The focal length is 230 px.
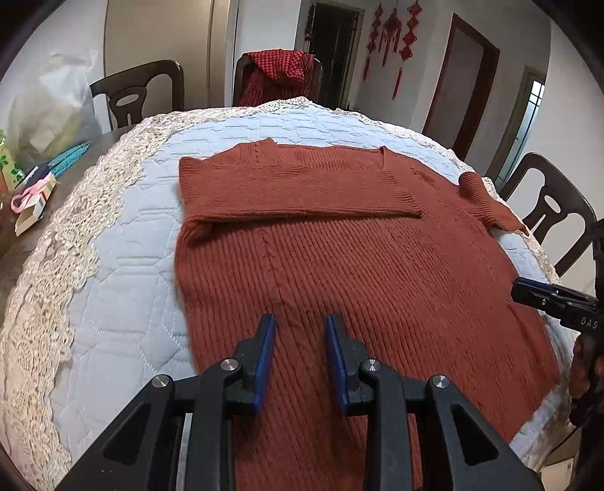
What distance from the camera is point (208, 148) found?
277 millimetres

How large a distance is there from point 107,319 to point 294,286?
0.129 metres

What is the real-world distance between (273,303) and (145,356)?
83mm

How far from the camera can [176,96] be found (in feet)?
1.684

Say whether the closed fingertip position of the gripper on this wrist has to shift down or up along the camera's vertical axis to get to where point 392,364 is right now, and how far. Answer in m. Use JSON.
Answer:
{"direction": "down", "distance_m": 0.022}

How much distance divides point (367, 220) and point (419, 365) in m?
0.130

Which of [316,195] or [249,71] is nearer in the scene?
[316,195]

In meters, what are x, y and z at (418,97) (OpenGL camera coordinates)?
(1.163, 1.580, -1.635)

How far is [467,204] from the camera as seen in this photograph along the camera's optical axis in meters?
0.250

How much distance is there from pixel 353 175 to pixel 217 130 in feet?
0.804

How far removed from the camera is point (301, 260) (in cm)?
15.2

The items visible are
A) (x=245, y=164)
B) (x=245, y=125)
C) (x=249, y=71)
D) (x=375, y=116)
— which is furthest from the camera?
(x=375, y=116)

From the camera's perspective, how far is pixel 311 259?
15.4 cm

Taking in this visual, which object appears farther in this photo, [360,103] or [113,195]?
[360,103]

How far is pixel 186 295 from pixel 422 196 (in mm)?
267

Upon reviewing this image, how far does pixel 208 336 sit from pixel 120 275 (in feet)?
0.299

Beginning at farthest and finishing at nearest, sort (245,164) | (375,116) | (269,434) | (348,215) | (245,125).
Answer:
(375,116)
(245,125)
(245,164)
(348,215)
(269,434)

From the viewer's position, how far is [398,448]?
1.62 inches

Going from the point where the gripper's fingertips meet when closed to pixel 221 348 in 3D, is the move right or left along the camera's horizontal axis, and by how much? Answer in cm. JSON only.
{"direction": "left", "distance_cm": 4.0}

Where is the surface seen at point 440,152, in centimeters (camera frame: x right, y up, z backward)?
(34.0, 25.7, -43.8)

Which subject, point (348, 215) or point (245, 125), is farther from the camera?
point (245, 125)

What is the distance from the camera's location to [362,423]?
90mm

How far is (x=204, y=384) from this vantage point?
0.065 meters

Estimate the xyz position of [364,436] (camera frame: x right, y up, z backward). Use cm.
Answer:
(3.2, -8.5, -8.5)

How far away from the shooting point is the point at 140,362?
0.330 feet

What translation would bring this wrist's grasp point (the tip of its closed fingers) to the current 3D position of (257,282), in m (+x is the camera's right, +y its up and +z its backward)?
(-0.024, 0.021, -0.007)

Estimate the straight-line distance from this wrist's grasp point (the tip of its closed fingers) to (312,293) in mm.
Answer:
18
